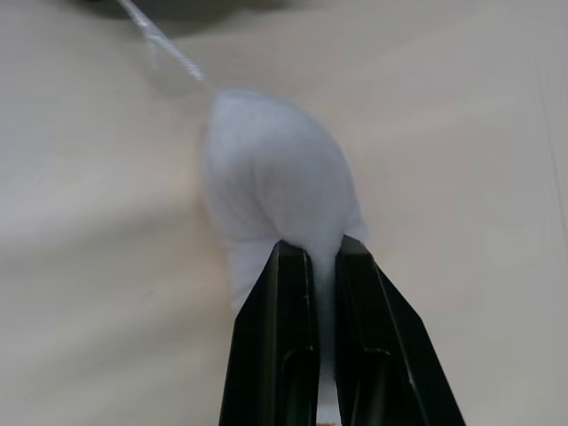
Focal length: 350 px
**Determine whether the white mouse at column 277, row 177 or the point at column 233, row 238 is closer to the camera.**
white mouse at column 277, row 177

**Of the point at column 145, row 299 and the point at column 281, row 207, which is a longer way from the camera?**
point at column 145, row 299

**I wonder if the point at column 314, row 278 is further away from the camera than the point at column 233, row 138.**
Nope

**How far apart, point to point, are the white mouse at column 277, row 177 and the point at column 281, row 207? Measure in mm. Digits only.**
7

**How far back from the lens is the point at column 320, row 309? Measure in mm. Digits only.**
74

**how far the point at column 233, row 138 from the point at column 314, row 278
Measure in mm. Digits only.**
45

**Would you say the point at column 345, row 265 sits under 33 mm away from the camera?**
Nope

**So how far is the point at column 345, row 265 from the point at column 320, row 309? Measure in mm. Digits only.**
11

